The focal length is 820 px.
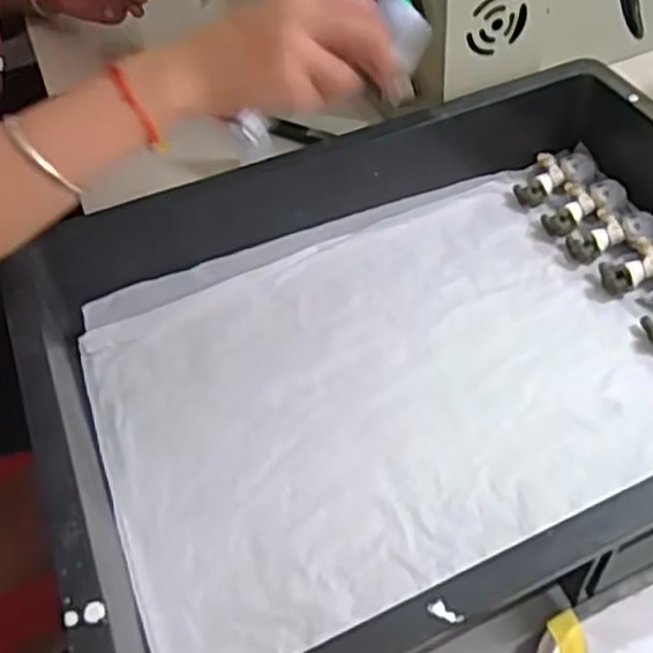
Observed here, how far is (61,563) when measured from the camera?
377 mm

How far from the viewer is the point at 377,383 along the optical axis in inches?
21.03

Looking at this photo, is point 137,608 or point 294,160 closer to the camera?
point 137,608

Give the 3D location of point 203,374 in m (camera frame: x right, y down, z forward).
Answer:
(-0.080, 0.027, 0.547)

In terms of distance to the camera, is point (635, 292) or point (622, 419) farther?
point (635, 292)

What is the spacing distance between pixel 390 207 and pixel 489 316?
11.1 cm

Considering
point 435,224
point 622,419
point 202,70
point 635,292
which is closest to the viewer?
point 202,70

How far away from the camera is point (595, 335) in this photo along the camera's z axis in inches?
21.48

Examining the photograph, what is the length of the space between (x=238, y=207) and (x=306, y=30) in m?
0.150

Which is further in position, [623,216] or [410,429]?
[623,216]

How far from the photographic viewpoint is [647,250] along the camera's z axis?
55.7cm

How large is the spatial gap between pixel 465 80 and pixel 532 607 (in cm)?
34.8

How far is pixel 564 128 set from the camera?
24.22 inches

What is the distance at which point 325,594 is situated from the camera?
1.475ft

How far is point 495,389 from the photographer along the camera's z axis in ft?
1.716

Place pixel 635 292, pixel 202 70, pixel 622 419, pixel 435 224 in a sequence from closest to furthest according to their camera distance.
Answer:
pixel 202 70
pixel 622 419
pixel 635 292
pixel 435 224

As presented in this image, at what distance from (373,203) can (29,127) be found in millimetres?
250

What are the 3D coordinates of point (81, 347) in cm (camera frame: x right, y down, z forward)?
(-16.5, 1.0, 55.9)

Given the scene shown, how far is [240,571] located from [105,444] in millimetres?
113

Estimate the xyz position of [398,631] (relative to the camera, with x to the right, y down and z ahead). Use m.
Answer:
(0.030, 0.120, 0.352)

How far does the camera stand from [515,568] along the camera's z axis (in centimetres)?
36.4

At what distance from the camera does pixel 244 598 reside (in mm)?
454

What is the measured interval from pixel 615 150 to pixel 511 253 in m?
0.131
